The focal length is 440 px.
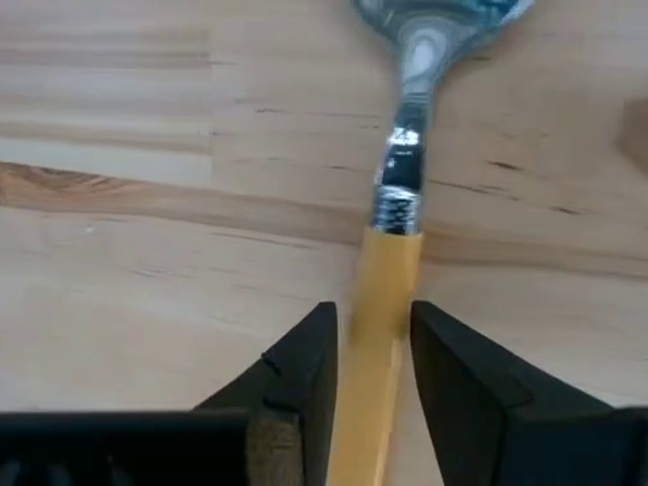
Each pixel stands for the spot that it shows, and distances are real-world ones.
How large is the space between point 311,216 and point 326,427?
5.1 centimetres

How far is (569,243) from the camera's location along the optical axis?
9.3 cm

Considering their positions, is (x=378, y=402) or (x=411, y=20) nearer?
(x=411, y=20)

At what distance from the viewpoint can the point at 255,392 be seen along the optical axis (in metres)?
0.062

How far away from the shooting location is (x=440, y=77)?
9.0 cm

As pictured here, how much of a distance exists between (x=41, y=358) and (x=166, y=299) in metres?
0.072

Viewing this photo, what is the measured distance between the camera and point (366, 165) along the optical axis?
102mm

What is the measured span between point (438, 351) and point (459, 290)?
2.6 cm

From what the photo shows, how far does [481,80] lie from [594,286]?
0.052 metres

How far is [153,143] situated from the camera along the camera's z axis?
119 millimetres

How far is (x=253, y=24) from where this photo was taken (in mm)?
99

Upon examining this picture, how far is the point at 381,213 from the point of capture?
0.098 metres

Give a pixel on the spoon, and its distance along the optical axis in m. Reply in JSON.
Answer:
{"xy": [396, 177], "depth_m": 0.095}

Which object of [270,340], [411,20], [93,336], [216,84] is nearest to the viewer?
[411,20]

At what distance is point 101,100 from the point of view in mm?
119

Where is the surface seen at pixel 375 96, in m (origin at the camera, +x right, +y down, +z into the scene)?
(0.012, -0.032, 0.096)

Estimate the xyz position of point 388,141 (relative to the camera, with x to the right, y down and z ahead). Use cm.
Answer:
(1.4, -2.2, 9.5)
